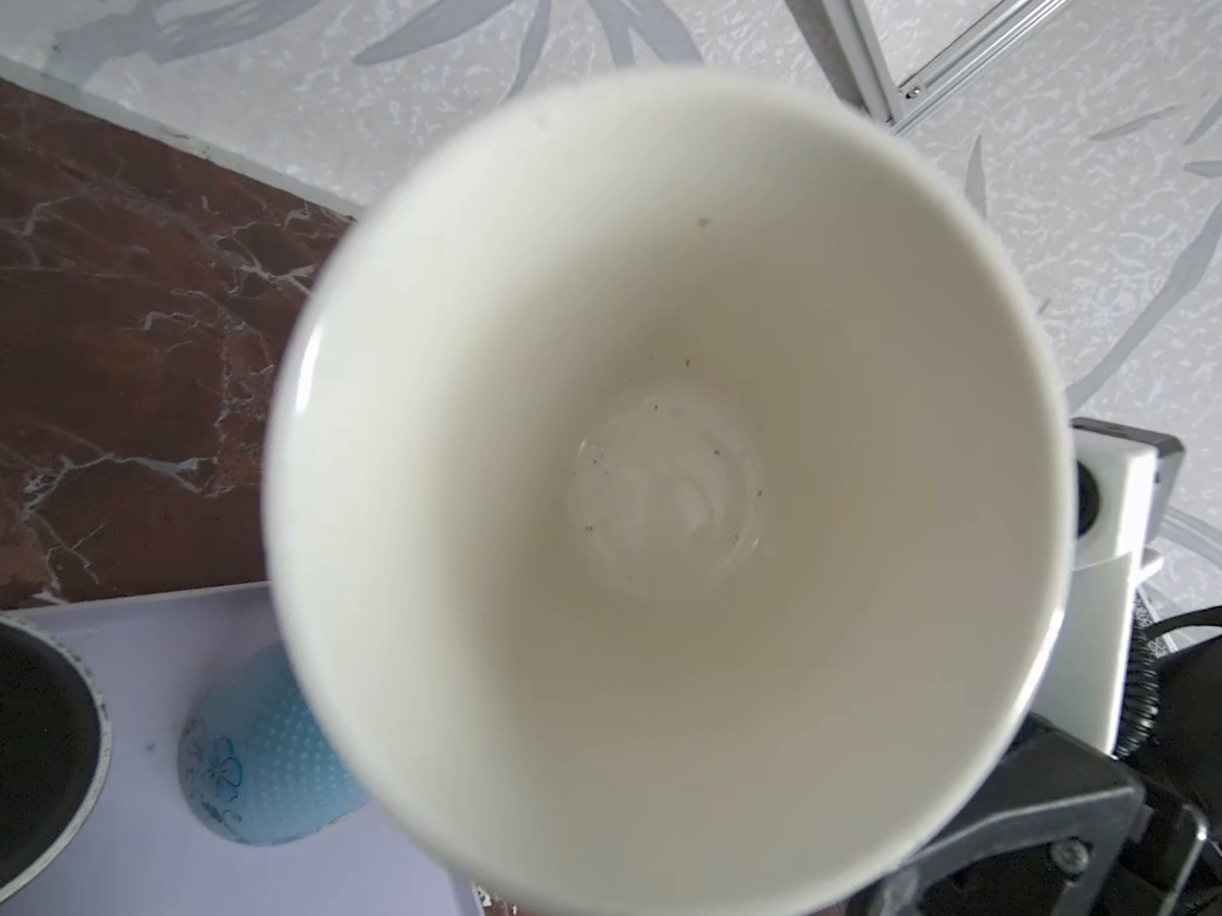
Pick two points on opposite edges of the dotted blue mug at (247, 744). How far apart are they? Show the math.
Real size: about 6.9 cm
Opposite edges: (215, 687), (299, 837)
Size in pixels = sqrt((299 - 215)^2 + (837 - 687)^2) = 172 px
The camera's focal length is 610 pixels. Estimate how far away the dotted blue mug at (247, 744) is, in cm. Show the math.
Distance from the camera = focal length * real size / size in pixels = 610 * 6.9 / 172 = 24.5 cm
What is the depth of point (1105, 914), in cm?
15.3
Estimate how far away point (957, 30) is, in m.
0.65
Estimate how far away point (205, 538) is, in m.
0.31
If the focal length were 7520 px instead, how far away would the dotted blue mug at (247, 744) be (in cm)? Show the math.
Distance from the camera = focal length * real size / size in pixels = 7520 * 6.9 / 172 = 301.7 cm
